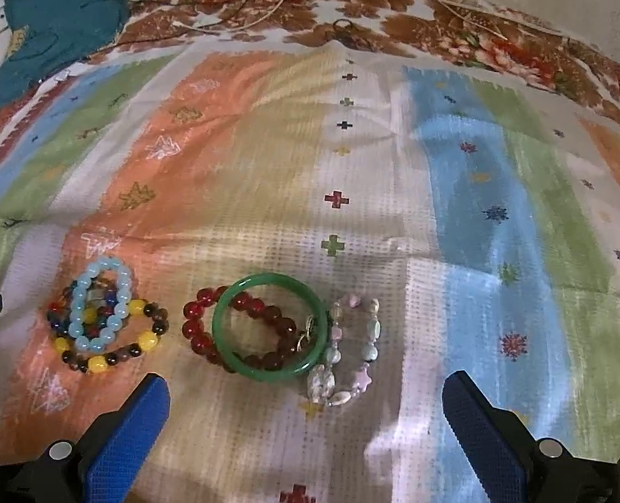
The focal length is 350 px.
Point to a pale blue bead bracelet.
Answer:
(103,305)

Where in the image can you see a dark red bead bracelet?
(201, 333)

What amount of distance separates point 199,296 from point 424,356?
0.509 feet

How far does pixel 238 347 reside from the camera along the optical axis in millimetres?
212

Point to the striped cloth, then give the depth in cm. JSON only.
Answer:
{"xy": [481, 199], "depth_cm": 28.8}

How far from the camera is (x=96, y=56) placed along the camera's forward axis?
0.565 meters

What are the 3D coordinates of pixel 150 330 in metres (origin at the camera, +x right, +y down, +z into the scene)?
(-0.110, 0.053, 0.214)

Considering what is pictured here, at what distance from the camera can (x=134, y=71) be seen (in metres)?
0.476

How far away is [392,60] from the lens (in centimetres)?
48.6

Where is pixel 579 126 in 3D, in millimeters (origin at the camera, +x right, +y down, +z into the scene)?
(456, -229, 424)

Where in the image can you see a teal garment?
(61, 26)

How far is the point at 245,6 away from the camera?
61.8 cm

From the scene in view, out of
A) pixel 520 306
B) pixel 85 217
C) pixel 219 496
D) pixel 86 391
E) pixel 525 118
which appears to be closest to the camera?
pixel 219 496

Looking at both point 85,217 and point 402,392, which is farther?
point 85,217

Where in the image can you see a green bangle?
[271,333]

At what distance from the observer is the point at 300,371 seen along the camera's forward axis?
198 millimetres

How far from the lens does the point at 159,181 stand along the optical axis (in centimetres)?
30.5

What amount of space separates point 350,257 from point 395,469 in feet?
0.475

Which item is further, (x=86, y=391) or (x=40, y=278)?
(x=40, y=278)

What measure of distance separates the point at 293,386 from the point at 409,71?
0.473 m

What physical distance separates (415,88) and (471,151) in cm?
14.6

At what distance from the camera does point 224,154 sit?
0.325m
